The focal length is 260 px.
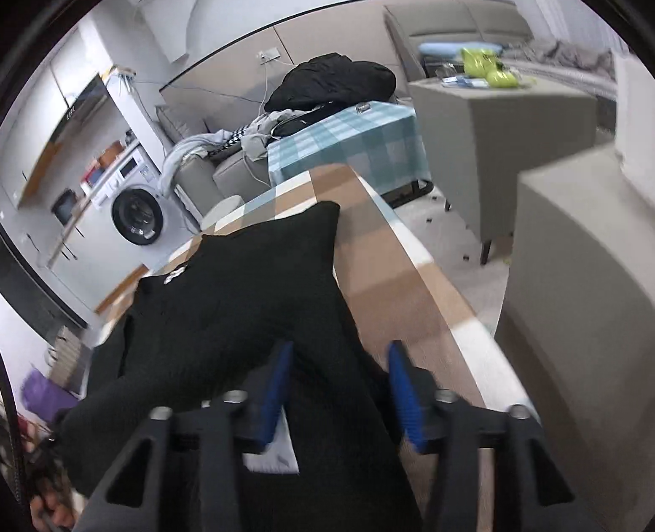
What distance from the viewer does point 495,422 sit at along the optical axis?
57 millimetres

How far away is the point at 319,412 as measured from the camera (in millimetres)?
145

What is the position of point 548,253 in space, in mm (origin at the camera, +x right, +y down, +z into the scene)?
(185, -14, 156)

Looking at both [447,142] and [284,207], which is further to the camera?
[447,142]

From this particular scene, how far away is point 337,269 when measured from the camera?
0.837 ft

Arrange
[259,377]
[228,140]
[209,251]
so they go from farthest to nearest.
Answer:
1. [228,140]
2. [209,251]
3. [259,377]

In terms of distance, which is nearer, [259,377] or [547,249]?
[259,377]

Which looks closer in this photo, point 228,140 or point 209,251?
point 209,251

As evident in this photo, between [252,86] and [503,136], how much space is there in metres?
2.150

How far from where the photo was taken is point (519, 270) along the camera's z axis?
0.216 m

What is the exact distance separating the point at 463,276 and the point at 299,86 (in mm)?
1522

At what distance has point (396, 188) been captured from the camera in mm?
1021

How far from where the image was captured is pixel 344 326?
194 millimetres

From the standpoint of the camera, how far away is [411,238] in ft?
0.799

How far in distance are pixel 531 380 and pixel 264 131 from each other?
1.557 metres

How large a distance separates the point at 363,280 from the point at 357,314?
37mm

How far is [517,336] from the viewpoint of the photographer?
0.831 ft

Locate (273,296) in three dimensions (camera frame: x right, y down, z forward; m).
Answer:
(-0.051, 0.028, 0.239)

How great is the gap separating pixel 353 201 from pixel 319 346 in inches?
8.40

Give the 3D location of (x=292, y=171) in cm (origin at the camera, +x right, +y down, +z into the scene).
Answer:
(-12.9, -34.7, 89.4)

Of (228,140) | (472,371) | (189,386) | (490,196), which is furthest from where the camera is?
(228,140)

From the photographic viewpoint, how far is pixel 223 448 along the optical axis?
0.164 feet

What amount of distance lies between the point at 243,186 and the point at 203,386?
4.958 ft
